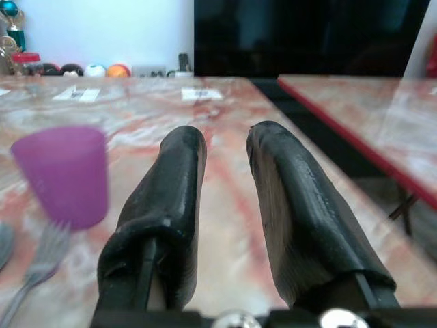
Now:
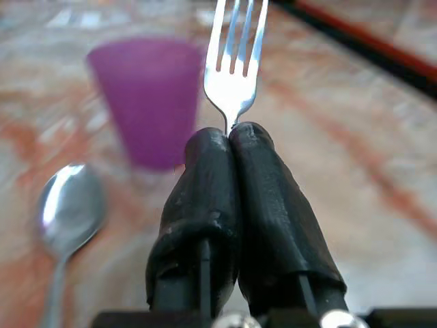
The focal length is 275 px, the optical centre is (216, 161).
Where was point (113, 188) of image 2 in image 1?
[28, 241]
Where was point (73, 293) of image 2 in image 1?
out of view
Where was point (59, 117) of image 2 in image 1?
[18, 179]
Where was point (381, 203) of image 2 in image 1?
[245, 272]
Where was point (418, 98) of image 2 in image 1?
[339, 176]
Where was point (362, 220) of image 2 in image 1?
[219, 286]
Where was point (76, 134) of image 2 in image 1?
[23, 194]
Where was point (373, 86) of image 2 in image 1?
hidden
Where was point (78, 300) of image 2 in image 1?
out of view
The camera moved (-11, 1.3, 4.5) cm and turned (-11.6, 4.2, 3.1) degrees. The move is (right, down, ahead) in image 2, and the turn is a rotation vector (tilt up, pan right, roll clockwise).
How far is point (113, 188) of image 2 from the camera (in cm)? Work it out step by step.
In image 1: (28, 241)
Lens distortion: small
With the camera's turn undone = (28, 241) rotated by (11.6, -4.2, -3.1) degrees = (9, 196)
Shift in x = 9 - 113 = -104 px
Pixels from centre = 9 - 216 = -207 px
Depth = (focal length * move right - pixels from centre * move ahead) / shift = (275 * (-11) - (-207) * 4.5) / (-104) = (-3025 - (-931.5)) / (-104) = -2093.5 / (-104) = 20.1 cm
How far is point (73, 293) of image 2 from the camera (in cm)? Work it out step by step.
In image 1: out of view, so can't triangulate
Estimated depth: about 14.1 cm
